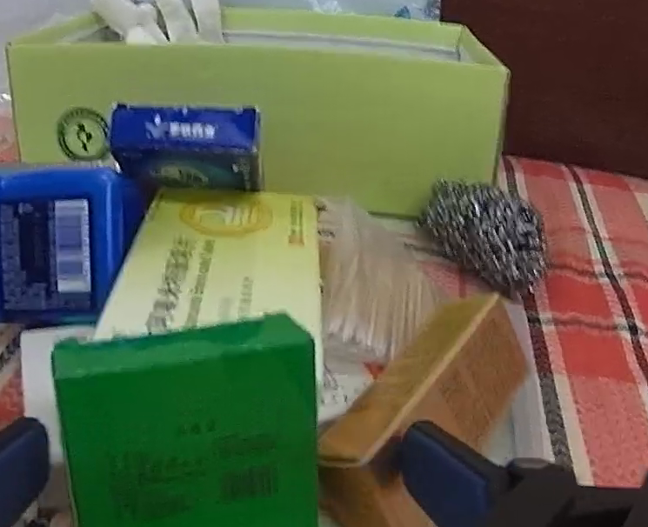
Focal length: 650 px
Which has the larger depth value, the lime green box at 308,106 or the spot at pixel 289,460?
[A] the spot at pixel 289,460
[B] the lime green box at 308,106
B
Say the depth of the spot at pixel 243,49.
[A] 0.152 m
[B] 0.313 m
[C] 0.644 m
B
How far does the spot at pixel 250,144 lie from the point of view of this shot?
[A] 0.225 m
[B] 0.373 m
A
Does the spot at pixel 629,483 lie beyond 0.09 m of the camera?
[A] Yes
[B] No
A
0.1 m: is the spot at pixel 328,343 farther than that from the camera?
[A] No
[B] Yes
B
